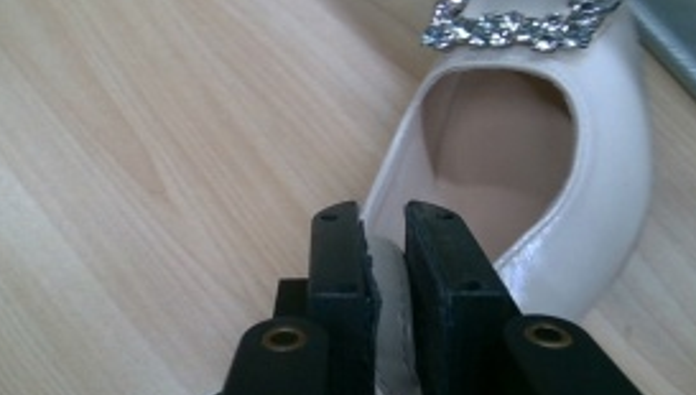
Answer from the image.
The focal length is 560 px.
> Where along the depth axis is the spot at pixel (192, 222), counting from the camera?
0.210 m
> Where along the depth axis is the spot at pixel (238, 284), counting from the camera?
0.207 m
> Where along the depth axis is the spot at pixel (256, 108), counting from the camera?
0.217 m
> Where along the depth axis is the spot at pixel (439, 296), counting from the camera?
0.078 m
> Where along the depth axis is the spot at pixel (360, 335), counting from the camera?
0.078 m
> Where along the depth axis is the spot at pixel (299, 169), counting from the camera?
0.215 m
